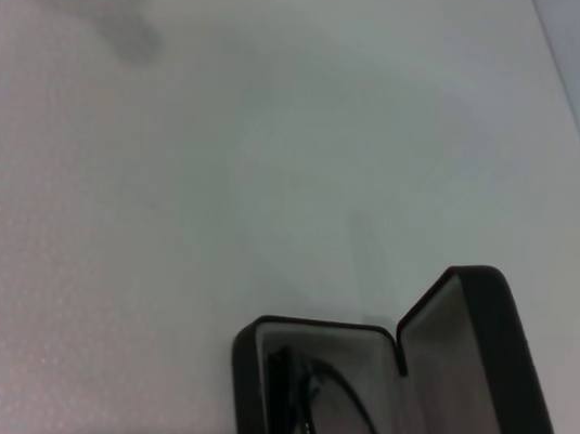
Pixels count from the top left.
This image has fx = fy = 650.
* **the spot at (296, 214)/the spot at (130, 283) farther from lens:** The spot at (296, 214)
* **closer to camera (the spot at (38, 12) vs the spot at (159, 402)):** The spot at (159, 402)
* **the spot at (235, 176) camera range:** 0.245 metres
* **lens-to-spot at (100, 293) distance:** 0.196 metres
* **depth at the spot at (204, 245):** 0.224 metres
